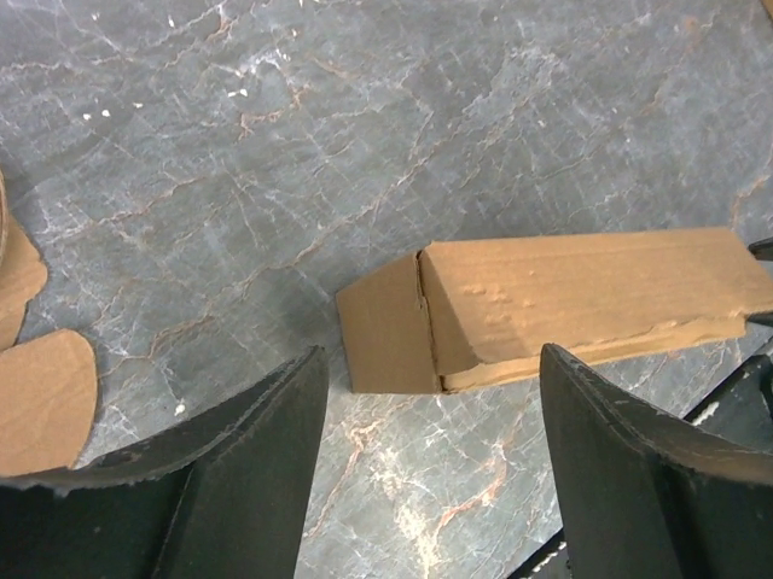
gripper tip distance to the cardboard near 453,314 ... 2 centimeters
